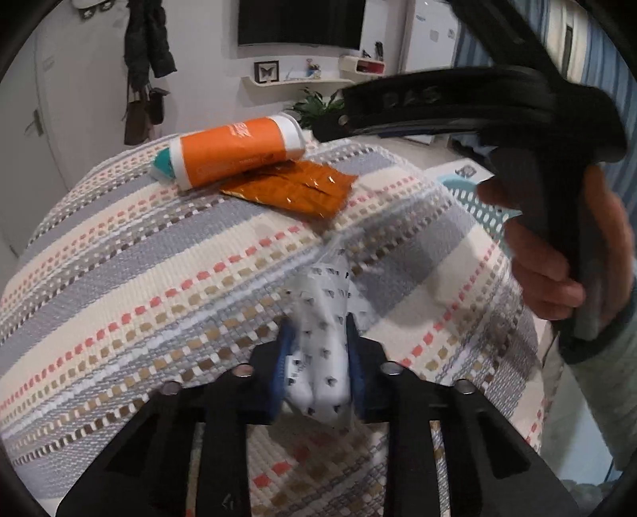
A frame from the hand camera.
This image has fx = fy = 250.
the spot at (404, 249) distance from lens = 7.3 inches
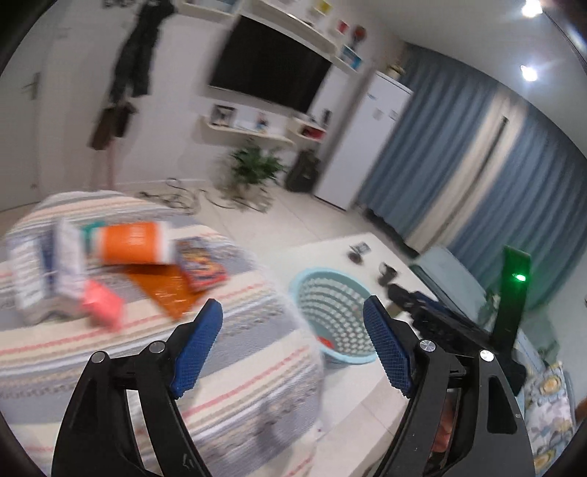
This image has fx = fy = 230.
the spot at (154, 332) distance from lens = 8.3 inches
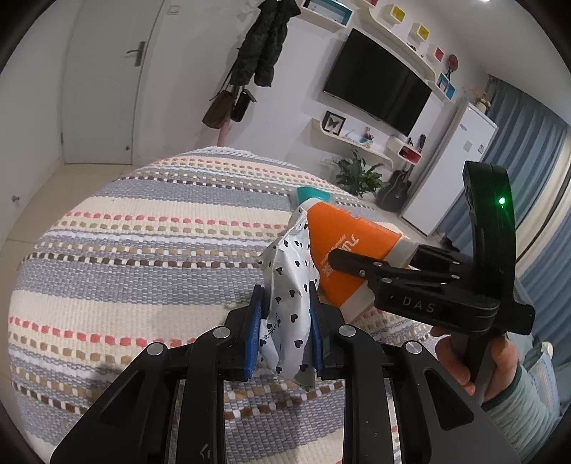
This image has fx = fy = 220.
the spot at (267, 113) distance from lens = 57.6 inches
